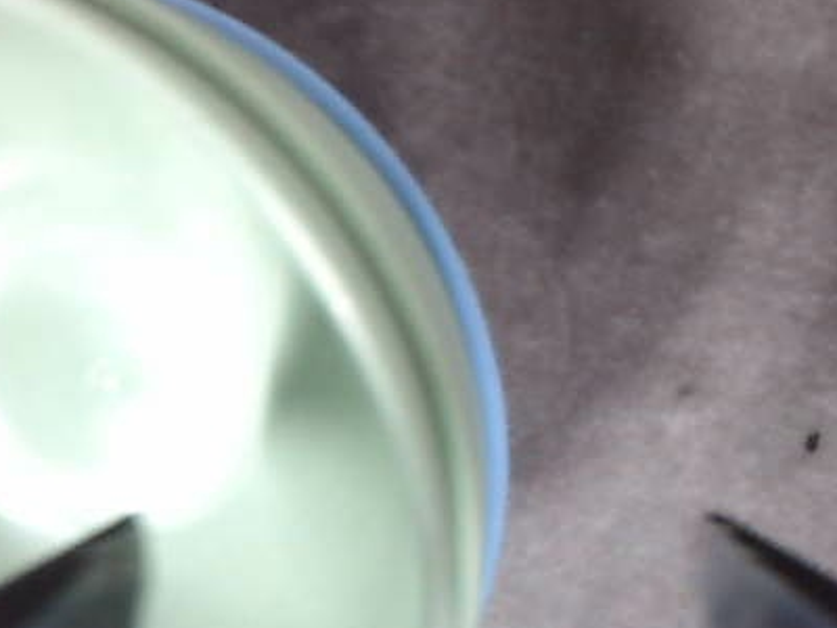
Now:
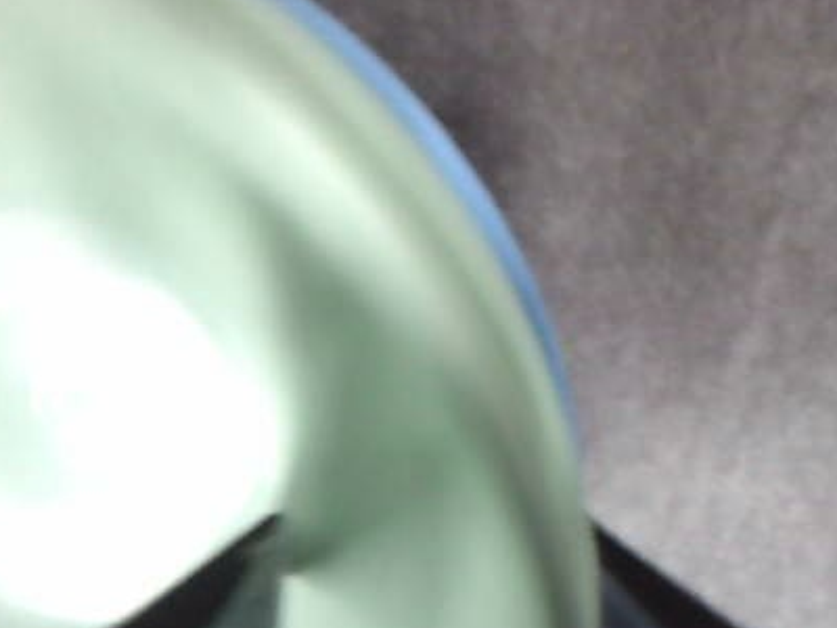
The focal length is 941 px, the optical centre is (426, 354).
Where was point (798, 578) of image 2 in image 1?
out of view
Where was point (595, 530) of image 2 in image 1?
on the gripper
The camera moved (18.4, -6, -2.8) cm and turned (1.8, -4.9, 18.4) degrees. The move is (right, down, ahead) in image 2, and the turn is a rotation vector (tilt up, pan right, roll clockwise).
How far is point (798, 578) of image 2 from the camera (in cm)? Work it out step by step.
Same point in image 1: out of view, so can't triangulate
Estimated depth ≈ 15.9 cm
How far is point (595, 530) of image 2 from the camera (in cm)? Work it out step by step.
Same point in image 1: it moves with the camera, so can't triangulate
Estimated depth ≈ 12.6 cm
